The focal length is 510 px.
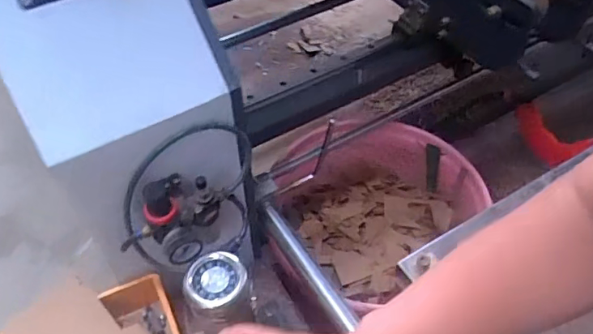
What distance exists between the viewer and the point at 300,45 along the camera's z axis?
2013 mm

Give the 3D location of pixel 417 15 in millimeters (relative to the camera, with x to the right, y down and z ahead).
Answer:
(227, -283, 964)

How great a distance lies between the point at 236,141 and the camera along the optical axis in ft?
2.066

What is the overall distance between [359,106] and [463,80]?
0.696 feet

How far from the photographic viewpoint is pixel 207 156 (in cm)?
62.5

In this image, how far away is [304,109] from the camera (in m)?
0.945

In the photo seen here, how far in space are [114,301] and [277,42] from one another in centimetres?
135.4

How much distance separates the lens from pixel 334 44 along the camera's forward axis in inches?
78.55

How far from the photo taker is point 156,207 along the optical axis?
2.025ft

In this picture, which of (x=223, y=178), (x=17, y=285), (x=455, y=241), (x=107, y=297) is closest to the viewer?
(x=455, y=241)

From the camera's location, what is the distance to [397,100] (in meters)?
1.003

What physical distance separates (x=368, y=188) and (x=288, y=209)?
0.176 metres

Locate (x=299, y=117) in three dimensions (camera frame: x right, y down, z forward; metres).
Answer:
(0.005, -0.092, 0.953)

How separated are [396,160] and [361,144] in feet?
0.279

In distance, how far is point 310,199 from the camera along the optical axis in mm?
1082

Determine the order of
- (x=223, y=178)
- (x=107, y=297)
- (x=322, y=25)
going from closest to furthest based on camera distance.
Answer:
(x=223, y=178)
(x=107, y=297)
(x=322, y=25)

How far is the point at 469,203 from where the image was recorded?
1006 millimetres

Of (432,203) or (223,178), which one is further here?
(432,203)

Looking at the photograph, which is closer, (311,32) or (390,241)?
(390,241)

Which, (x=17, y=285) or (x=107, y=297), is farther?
(x=17, y=285)

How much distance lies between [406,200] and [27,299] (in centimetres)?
103.3

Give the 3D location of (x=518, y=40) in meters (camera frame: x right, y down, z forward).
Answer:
(0.416, -0.236, 0.962)

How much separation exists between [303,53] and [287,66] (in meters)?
0.077
